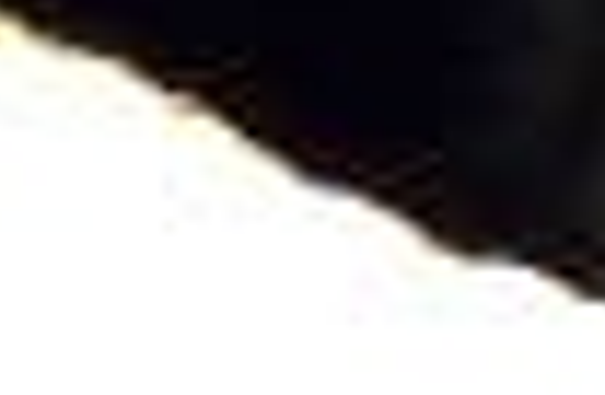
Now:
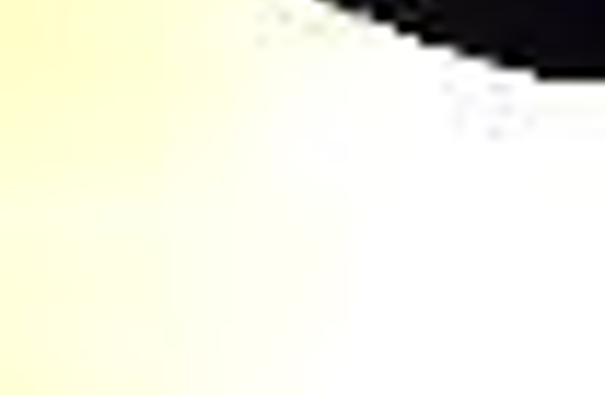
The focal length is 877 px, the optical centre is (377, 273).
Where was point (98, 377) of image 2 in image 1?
out of view
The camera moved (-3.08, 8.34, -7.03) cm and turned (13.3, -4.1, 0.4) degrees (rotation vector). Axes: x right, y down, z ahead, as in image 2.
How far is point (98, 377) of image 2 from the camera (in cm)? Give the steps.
In image 1: out of view, so can't triangulate
Estimated depth: about 16.6 cm
